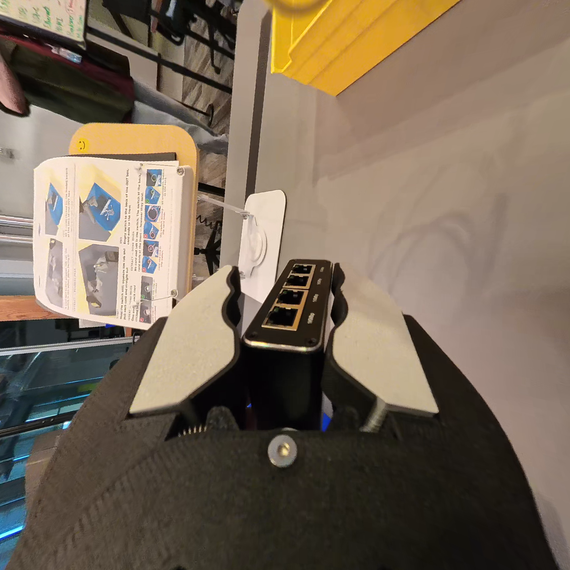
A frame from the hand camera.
What depth would a depth sensor at the camera report for the surface at (268, 474)? (in millimetres) Tell me briefly. 46 millimeters, roughly.
What depth would a depth sensor at the camera report for the surface at (214, 292)? (in millimetres) Tell me briefly. 102 millimeters, roughly.
What depth would a depth sensor at the camera report for the surface at (448, 248)? (in millimetres) Tell me briefly. 228 millimeters, roughly.
What depth would a depth sensor at the camera report for the surface at (39, 449)? (in millimetres) Tell me briefly. 2720 millimeters, roughly.
What depth would a depth sensor at the camera report for the surface at (491, 276)? (in millimetres) Tell me briefly. 201 millimeters, roughly.
What depth would a depth sensor at the camera report for the surface at (191, 19)? (in millimetres) Tell me briefly. 2245 millimeters, roughly.
Estimate the camera's range to the surface at (290, 344). (in millimetres) Answer in a sentence. That's 76 millimeters.
